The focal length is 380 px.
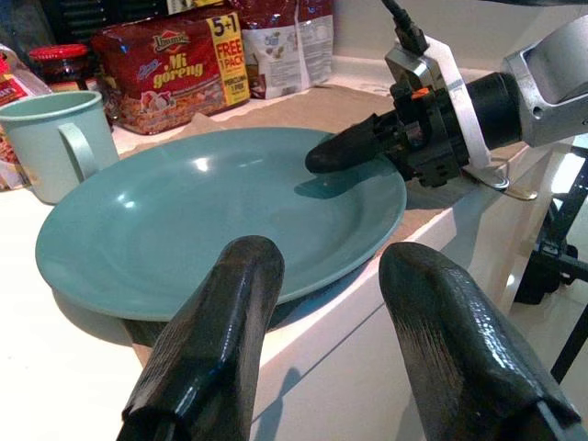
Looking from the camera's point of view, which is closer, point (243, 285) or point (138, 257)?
point (243, 285)

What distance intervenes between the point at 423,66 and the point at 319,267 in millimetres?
148

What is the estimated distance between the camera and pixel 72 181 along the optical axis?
0.31 metres

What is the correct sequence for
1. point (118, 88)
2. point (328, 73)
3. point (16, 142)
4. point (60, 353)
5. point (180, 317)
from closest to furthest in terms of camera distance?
point (180, 317)
point (60, 353)
point (16, 142)
point (118, 88)
point (328, 73)

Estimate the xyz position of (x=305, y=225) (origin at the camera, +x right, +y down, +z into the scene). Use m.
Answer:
(0.005, 0.003, 0.256)

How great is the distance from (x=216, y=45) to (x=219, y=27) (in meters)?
0.02

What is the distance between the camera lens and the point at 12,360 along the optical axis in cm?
18.4

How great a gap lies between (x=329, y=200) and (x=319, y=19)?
0.39 metres

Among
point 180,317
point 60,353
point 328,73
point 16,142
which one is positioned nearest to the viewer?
point 180,317

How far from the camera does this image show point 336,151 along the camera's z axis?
272mm

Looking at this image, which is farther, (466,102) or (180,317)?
(466,102)

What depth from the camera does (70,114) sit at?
285 mm

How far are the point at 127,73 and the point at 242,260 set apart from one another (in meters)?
0.42

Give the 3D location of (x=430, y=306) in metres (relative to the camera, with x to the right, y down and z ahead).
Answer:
(0.026, 0.017, 0.072)

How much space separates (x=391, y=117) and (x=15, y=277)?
0.27 meters

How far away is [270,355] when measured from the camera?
6.83 inches

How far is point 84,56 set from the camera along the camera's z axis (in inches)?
16.68

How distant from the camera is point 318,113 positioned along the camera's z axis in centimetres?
46.9

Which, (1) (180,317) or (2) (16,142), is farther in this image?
(2) (16,142)

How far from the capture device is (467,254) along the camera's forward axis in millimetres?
392

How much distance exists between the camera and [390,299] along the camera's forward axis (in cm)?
10.0

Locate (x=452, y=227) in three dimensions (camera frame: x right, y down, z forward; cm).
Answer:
(11.5, 0.5, 27.7)
